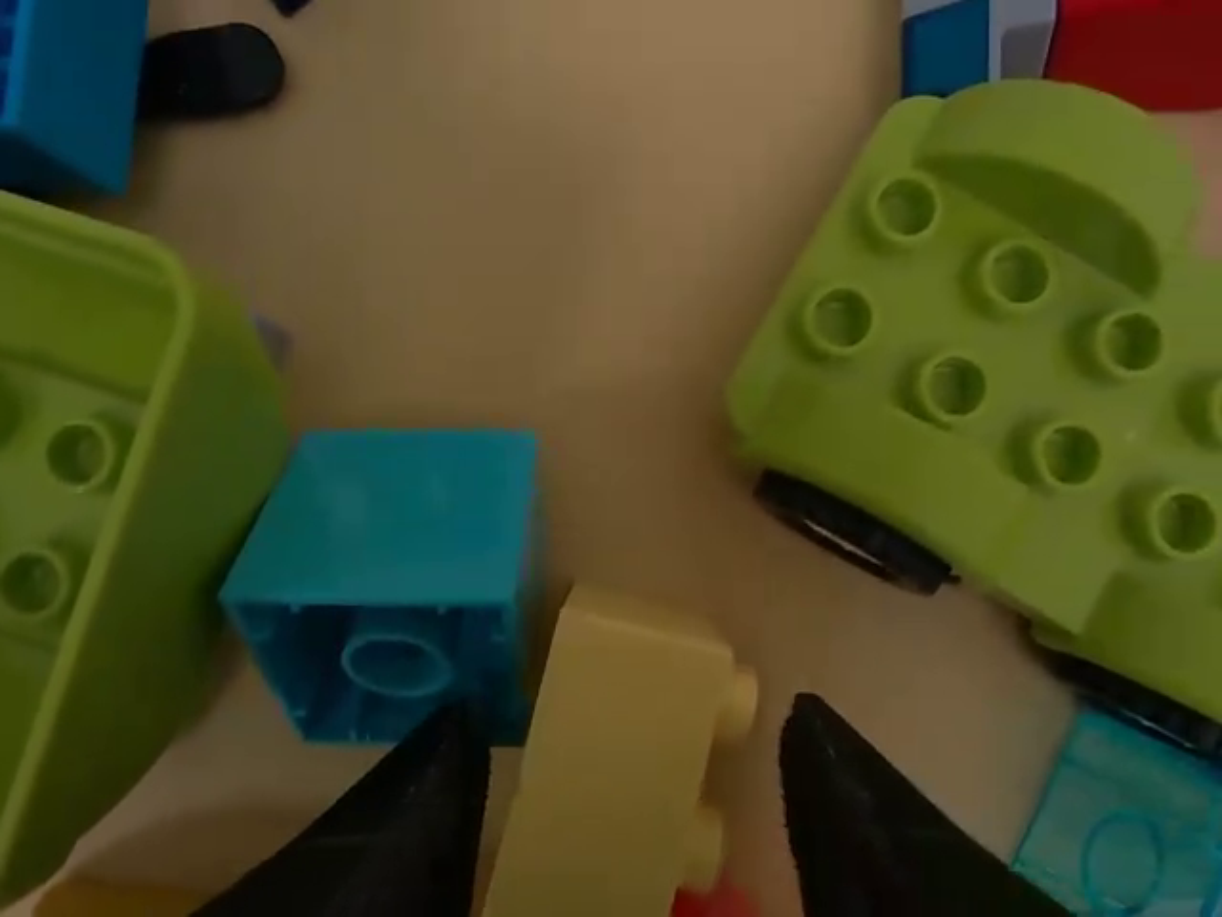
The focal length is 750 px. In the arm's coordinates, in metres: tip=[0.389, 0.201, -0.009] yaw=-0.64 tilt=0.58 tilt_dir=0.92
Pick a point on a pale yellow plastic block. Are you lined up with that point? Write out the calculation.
Pale yellow plastic block: at (613, 757)
Going straight down, the gripper lands at: (631, 736)
Offset right in the picture ≈ -0.003 m
Offset up in the picture ≈ 0.002 m
Picture right, in the arm's axes = (cos(yaw), sin(yaw)) = (cos(-0.64), sin(-0.64)) = (0.802, -0.597)
Picture up, in the arm's axes = (-sin(yaw), cos(yaw)) = (0.597, 0.802)
Move = offset right × picture right + offset up × picture up = -0.003 × (0.802, -0.597) + 0.002 × (0.597, 0.802) = (-0.001, 0.003) m
New position = tip + move = (0.389, 0.201) + (-0.001, 0.003) = (0.388, 0.204) m
Length of the move = √((-0.001)² + 0.003²) = 0.003 m
Lined up (within 0.02 m)? 0.003 < 0.02, so yes
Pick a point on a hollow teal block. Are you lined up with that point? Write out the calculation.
Hollow teal block: at (398, 507)
Going straight down, the gripper lands at: (631, 736)
Offset right in the picture ≈ -0.029 m
Offset up in the picture ≈ 0.029 m
Picture right, in the arm's axes = (cos(yaw), sin(yaw)) = (cos(-0.64), sin(-0.64)) = (0.802, -0.597)
Picture up, in the arm's axes = (-sin(yaw), cos(yaw)) = (0.597, 0.802)
Move = offset right × picture right + offset up × picture up = -0.029 × (0.802, -0.597) + 0.029 × (0.597, 0.802) = (-0.006, 0.041) m
New position = tip + move = (0.389, 0.201) + (-0.006, 0.041) = (0.383, 0.242) m
Length of the move = √((-0.006)² + 0.041²) = 0.041 m
Lined up (within 0.02 m)? 0.041 ≥ 0.02, so no
